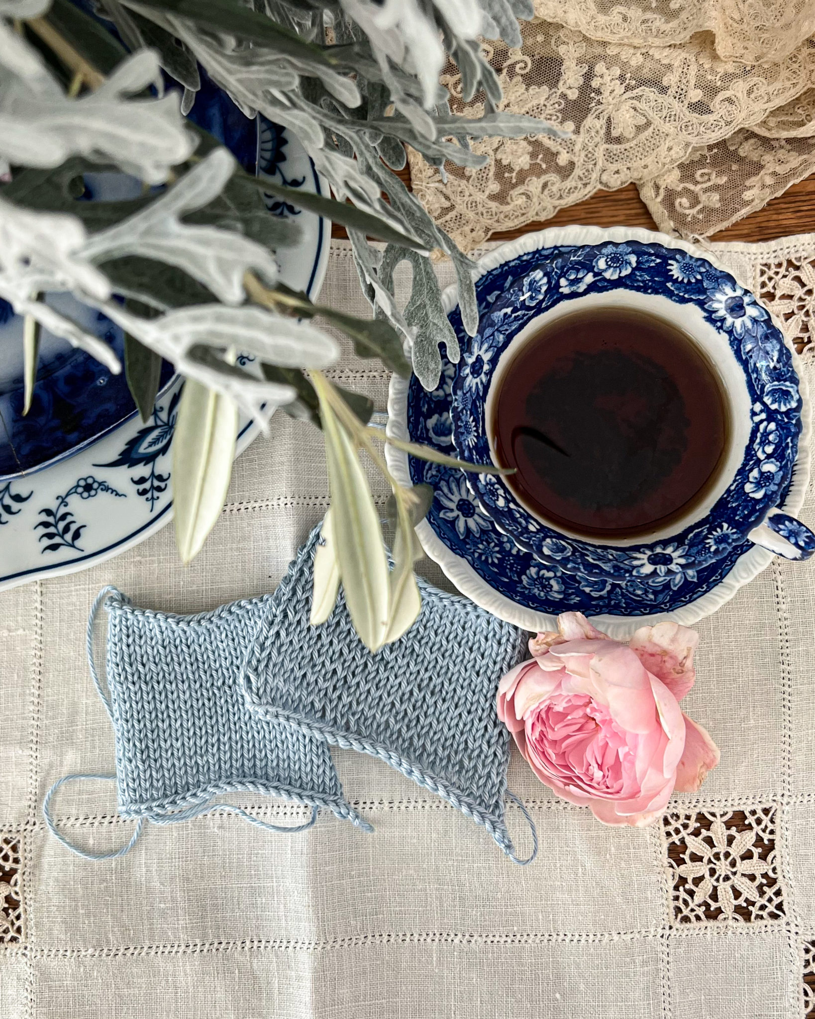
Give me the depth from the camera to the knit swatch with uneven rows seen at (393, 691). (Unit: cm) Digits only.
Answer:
47.6
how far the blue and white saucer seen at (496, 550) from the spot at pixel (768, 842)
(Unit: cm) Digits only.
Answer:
17.0
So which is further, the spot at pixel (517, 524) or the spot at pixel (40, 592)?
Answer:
spot at pixel (40, 592)
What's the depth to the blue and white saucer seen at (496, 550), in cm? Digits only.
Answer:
42.1
